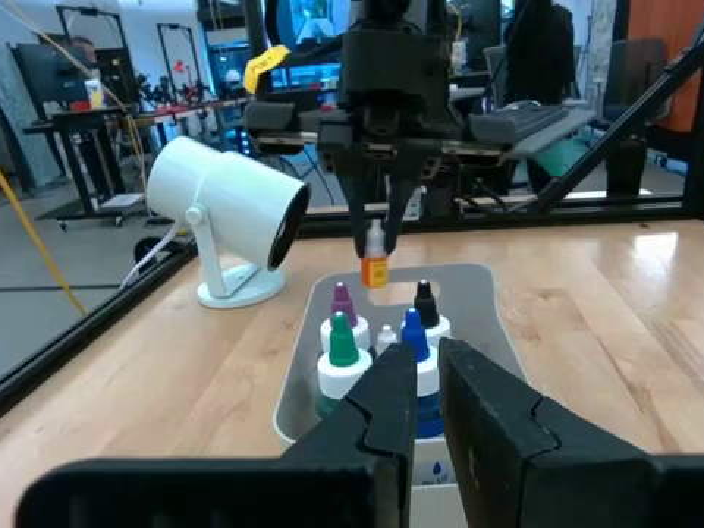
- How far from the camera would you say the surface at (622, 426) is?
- The camera is 312 mm from the surface at (622, 426).
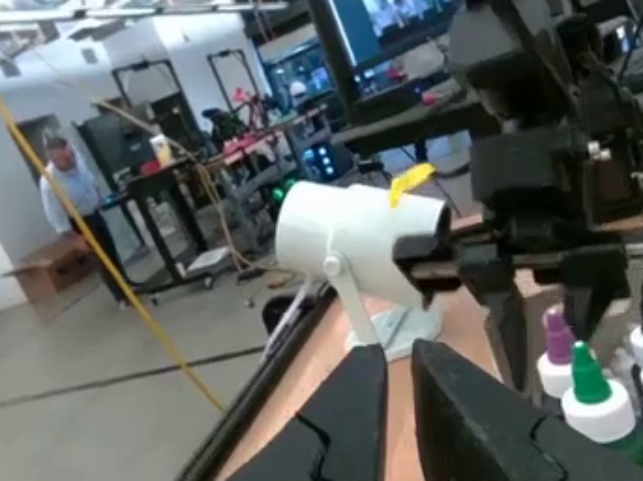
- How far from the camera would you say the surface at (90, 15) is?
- The camera is 4918 mm from the surface at (90, 15).
